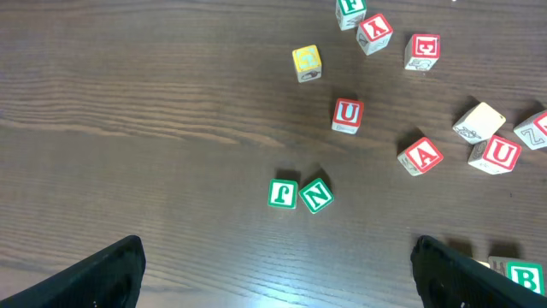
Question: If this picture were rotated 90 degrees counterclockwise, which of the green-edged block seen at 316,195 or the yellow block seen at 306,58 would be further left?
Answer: The yellow block

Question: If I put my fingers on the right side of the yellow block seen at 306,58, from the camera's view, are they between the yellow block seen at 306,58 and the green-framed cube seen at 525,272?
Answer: Yes

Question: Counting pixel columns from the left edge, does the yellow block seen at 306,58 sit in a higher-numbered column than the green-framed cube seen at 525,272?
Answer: No

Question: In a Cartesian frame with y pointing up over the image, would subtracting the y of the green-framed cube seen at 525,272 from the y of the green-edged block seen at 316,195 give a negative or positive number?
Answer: Positive

